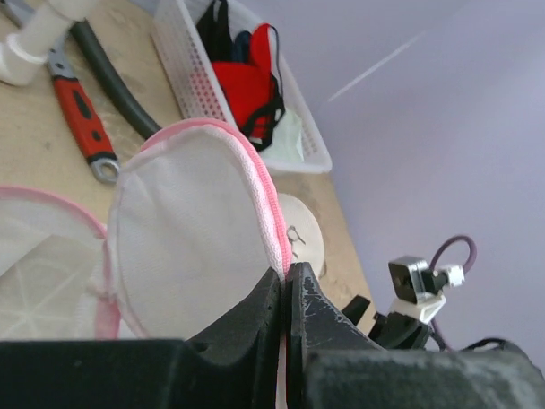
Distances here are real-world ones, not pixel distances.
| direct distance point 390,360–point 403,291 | 37 cm. |
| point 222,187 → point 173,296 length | 6 cm. |
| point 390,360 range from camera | 3 cm. |
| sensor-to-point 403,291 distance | 38 cm. |
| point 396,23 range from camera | 84 cm. |
